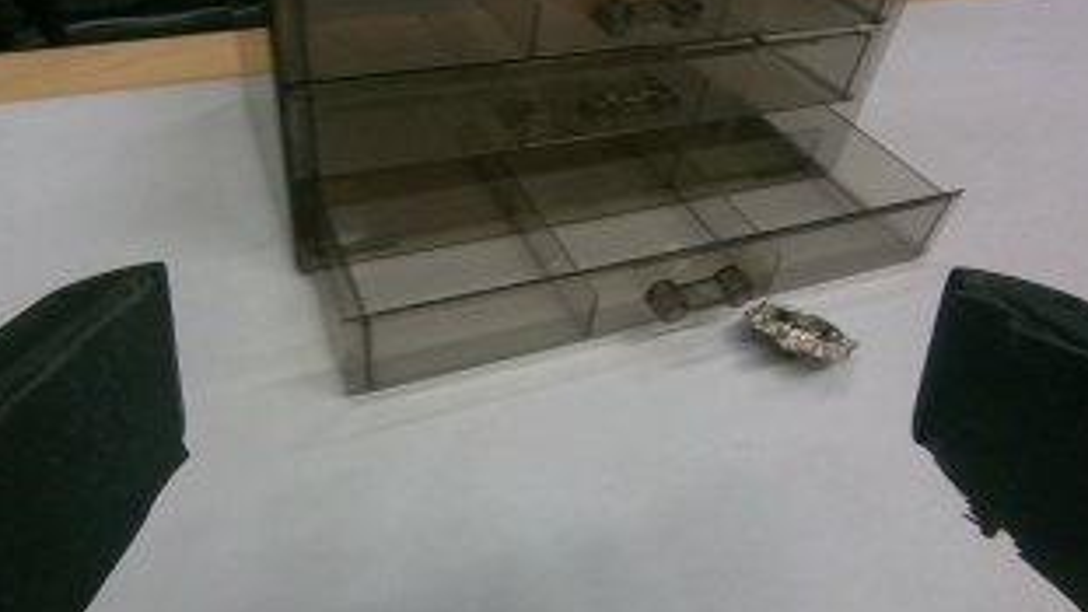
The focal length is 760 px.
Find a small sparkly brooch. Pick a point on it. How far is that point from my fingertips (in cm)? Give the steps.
Where the fingertips would meet: pixel (540, 316), depth ≈ 11.4 cm
Small sparkly brooch: pixel (799, 333), depth ≈ 24.3 cm
Forward = object depth - fingertip depth = 24.3 - 11.4 = 12.9 cm
Right of the fingertips ≈ 9.4 cm
Down from the fingertips ≈ 1.4 cm
Distance = √(forward² + right² + down²) = √(12.9² + 9.4² + 1.4²) = 16.0 cm
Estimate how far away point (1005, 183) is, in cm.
34.3
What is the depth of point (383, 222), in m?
0.27
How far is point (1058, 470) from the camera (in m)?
0.07
